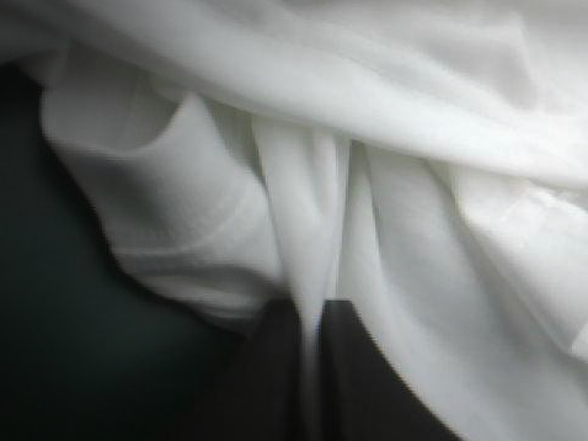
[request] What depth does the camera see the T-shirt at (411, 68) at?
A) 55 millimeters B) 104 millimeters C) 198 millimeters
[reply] B) 104 millimeters
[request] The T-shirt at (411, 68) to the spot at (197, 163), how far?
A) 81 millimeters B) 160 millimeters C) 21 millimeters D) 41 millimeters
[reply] D) 41 millimeters
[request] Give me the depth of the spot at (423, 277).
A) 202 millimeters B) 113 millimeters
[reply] B) 113 millimeters
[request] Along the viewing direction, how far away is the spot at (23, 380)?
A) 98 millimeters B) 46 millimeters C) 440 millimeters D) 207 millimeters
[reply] A) 98 millimeters
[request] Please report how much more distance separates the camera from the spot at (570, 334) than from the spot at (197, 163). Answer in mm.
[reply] 21 millimeters.
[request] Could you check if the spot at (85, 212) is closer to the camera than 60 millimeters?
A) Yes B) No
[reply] B) No
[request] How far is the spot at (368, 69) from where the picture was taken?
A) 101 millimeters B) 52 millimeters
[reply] A) 101 millimeters
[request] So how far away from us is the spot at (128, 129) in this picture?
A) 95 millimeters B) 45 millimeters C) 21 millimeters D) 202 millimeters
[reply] A) 95 millimeters
